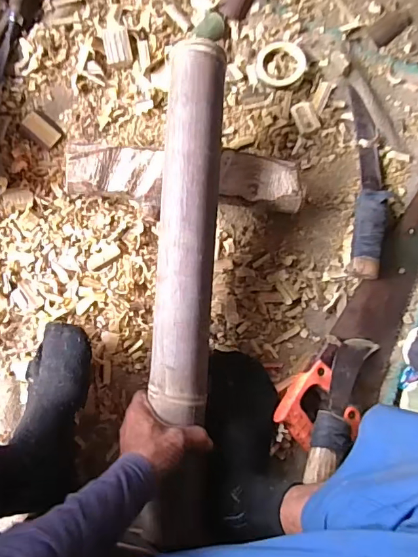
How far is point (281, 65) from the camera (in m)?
0.69
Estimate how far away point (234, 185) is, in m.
0.62
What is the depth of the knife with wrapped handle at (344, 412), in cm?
62.2
